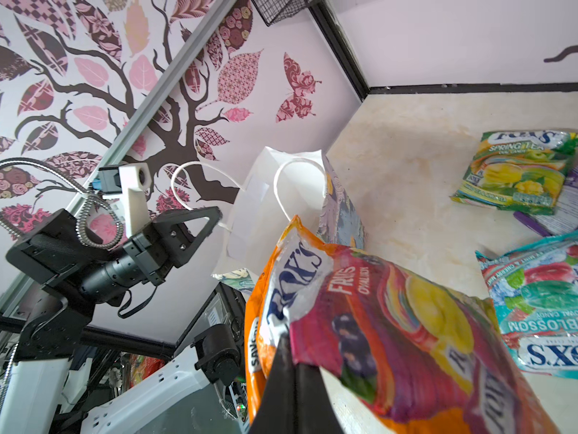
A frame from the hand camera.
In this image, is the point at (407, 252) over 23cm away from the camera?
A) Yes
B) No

A

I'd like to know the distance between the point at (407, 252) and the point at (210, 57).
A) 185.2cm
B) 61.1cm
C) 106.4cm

B

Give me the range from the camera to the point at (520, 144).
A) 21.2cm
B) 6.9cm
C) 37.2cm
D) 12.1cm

C

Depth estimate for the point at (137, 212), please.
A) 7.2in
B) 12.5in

B

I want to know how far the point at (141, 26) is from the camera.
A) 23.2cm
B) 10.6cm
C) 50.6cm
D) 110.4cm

C

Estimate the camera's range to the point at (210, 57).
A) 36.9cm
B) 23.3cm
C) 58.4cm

C

